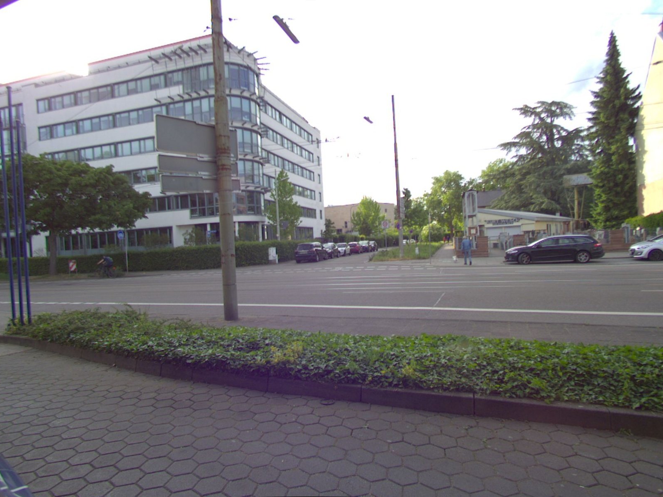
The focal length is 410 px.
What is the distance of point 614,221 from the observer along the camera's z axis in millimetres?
39937

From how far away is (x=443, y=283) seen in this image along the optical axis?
1544 cm

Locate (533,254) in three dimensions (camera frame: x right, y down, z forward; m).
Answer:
(11.18, 0.30, 23.52)

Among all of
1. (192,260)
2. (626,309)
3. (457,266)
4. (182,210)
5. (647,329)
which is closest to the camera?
(647,329)

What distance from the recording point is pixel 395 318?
9.50 meters

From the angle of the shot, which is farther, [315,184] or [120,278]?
[315,184]

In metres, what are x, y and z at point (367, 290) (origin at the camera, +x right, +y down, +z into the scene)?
(1.24, 1.40, 14.49)

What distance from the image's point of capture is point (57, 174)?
96.6 ft

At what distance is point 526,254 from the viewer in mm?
23737

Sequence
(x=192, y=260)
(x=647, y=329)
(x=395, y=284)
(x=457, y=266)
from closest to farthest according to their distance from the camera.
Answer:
1. (x=647, y=329)
2. (x=395, y=284)
3. (x=457, y=266)
4. (x=192, y=260)

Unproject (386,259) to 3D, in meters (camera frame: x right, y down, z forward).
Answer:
(4.03, 0.80, 30.87)

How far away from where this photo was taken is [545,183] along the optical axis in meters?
69.9

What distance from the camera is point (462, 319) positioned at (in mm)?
9032

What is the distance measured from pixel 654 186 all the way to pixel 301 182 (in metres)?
43.0

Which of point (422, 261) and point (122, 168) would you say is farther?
point (122, 168)

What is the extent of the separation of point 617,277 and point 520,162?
228ft

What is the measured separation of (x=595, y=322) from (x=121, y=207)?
102ft

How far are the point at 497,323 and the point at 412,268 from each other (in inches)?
669

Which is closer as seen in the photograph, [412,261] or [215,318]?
[215,318]

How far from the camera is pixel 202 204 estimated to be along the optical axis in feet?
156

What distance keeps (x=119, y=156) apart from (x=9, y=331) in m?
39.8

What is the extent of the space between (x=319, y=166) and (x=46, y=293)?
57.9 m

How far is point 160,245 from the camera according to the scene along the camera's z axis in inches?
1573
